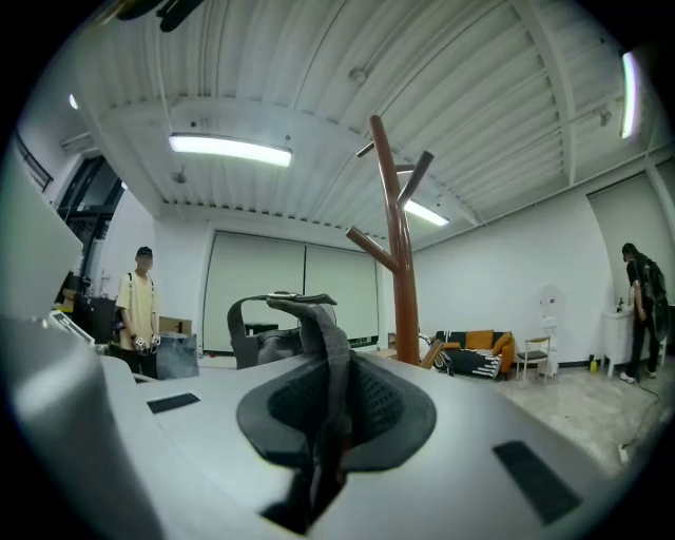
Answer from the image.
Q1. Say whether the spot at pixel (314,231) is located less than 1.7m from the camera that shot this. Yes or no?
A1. no

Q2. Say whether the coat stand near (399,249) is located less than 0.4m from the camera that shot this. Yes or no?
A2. yes

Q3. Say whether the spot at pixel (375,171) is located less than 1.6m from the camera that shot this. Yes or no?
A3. no

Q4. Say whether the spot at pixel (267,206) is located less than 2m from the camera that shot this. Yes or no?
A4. no

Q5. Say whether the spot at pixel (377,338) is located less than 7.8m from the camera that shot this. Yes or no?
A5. yes

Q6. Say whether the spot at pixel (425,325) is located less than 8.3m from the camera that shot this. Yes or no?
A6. yes

